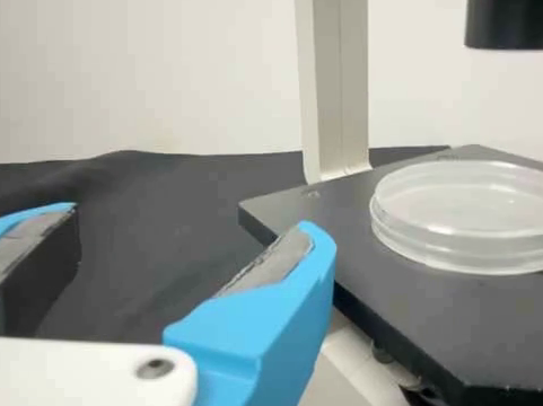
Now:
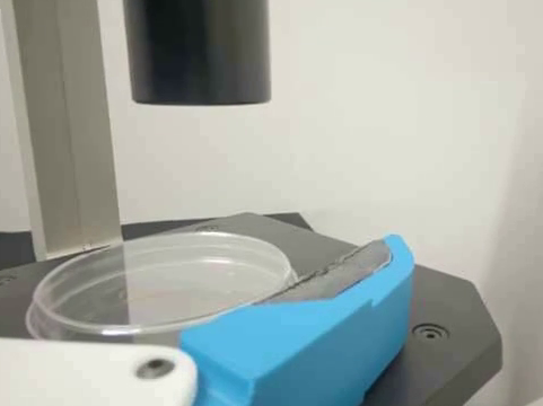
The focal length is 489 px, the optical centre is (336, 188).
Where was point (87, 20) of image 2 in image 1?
[357, 39]
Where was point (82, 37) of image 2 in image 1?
[353, 53]
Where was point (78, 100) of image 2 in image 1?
[344, 103]
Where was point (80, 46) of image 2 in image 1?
[351, 60]
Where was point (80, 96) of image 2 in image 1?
[346, 100]
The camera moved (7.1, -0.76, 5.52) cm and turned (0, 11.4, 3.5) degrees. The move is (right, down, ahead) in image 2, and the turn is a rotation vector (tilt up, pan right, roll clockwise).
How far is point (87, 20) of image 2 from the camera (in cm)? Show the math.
Match in image 1: (357, 39)
Lens distortion: small
Corrected for the turn = (357, 39) rotated by (0, -11.4, -3.5) degrees = (250, 39)
Shift in x = 250 - 87 = 163 px
Pixels from centre = 250 - 336 = -86 px
Depth = (focal length * move right - pixels from centre * move ahead) / shift = (489 * 7.1 - (-86) * 5.52) / 163 = (3471.9 - (-474.72)) / 163 = 3946.62 / 163 = 24.2 cm
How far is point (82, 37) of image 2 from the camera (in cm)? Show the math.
Match in image 1: (353, 53)
Lens distortion: small
Corrected for the turn = (353, 53) rotated by (0, -11.4, -3.5) degrees = (247, 53)
Shift in x = 247 - 82 = 165 px
Pixels from centre = 247 - 336 = -89 px
Depth = (focal length * move right - pixels from centre * move ahead) / shift = (489 * 7.1 - (-89) * 5.52) / 165 = (3471.9 - (-491.28)) / 165 = 3963.18 / 165 = 24.0 cm
